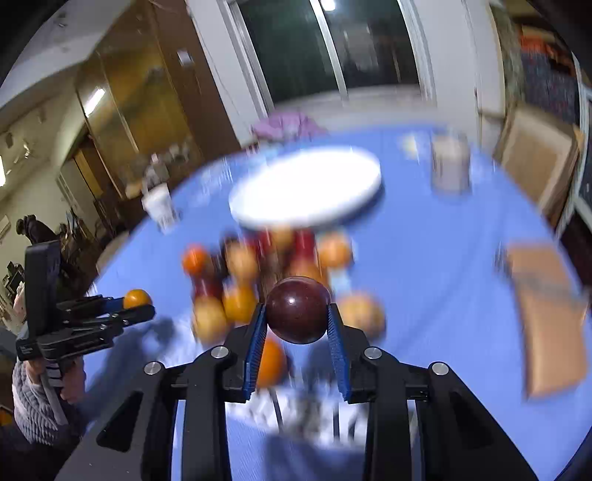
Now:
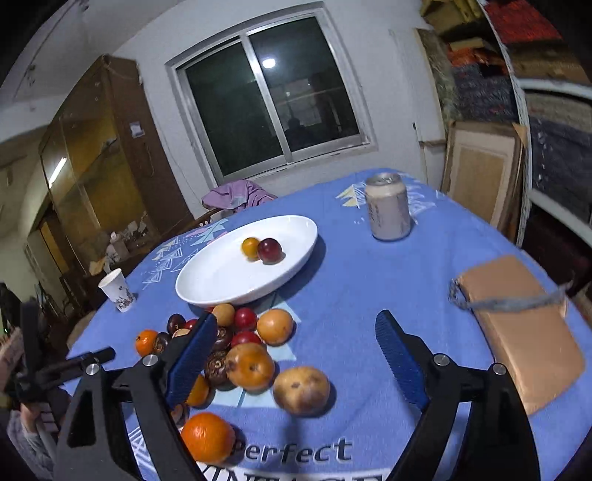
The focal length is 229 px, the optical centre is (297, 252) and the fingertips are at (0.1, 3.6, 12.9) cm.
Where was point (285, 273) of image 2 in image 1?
[345, 205]
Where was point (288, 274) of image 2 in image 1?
[349, 207]
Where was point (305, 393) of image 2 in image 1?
[364, 319]
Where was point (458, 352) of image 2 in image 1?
[494, 318]
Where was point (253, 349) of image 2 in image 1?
[311, 269]
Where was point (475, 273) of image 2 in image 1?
[518, 251]
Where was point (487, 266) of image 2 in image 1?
[530, 248]
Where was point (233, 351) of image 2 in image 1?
[291, 268]
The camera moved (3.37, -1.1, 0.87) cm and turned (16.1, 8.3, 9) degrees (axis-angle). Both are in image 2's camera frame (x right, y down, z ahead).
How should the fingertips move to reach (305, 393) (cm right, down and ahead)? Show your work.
Same point in image 1: (364, 319)
Lens distortion: too large to triangulate
Estimated depth ≈ 14.2 cm
Right of the camera ≈ 0.6 cm
Down from the camera ≈ 10.2 cm
Offset = (right, down, depth) - fingertips = (0.6, 10.2, 14.2) - (0.1, 3.6, 12.9) = (0.5, 6.6, 1.3) cm
Between the fingers? no
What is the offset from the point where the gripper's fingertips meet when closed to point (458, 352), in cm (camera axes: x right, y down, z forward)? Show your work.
Same point in image 1: (494, 318)
Lens distortion: too large to triangulate
Estimated depth ≈ 14.4 cm
Right of the camera ≈ 13.7 cm
Down from the camera ≈ 8.5 cm
Offset = (right, down, depth) - fingertips = (13.7, 8.5, 14.4) - (0.1, 3.6, 12.9) = (13.6, 4.9, 1.5) cm
Between the fingers? no
